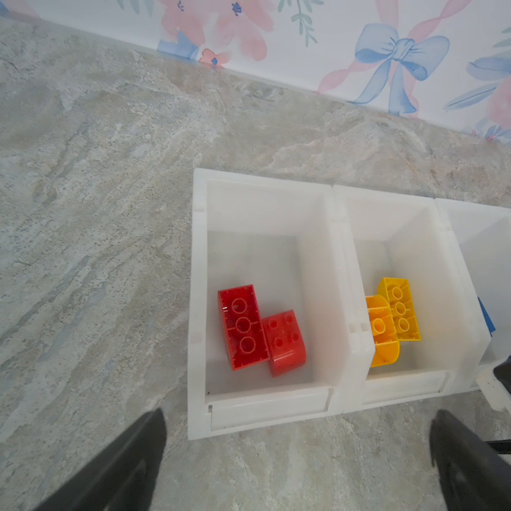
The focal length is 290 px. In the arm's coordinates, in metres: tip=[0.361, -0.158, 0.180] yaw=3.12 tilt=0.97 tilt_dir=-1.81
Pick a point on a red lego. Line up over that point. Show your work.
Red lego: at (245, 339)
Spot straight below the gripper: (237, 423)
Error right in the picture ≈ 0.003 m
Error up in the picture ≈ 0.059 m
Picture right, in the arm's axes = (cos(yaw), sin(yaw)) = (cos(3.12), sin(3.12)) = (-1.000, 0.022)
Picture up, in the arm's axes = (-sin(yaw), cos(yaw)) = (-0.022, -1.000)
Move = error right × picture right + error up × picture up = 0.003 × (-1.000, 0.022) + 0.059 × (-0.022, -1.000) = (-0.004, -0.059) m
New position = tip + move = (0.361, -0.158) + (-0.004, -0.059) = (0.357, -0.217) m
Distance to move = √((-0.004)² + (-0.059)²) = 0.059 m
Lined up to begin with (within 0.02 m)? 0.059 ≥ 0.02, so no
